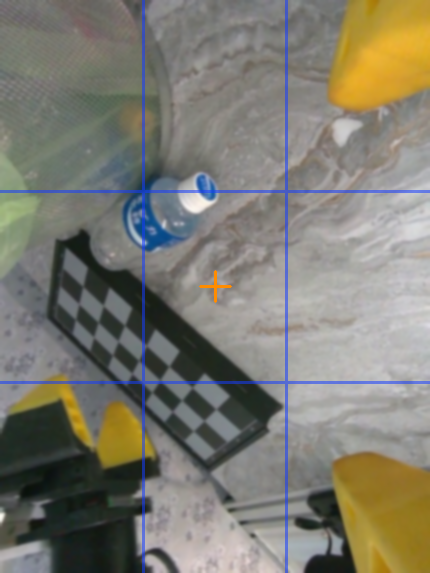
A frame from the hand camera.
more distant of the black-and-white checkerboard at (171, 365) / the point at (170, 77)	The black-and-white checkerboard at (171, 365).
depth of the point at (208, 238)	37.1 centimetres.
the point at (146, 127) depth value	30.9 centimetres.
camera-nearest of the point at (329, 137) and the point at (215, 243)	The point at (329, 137).
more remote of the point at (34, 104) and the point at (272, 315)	The point at (272, 315).
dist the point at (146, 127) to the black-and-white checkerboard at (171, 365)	27.6 centimetres.
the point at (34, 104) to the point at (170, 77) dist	14.4 centimetres.
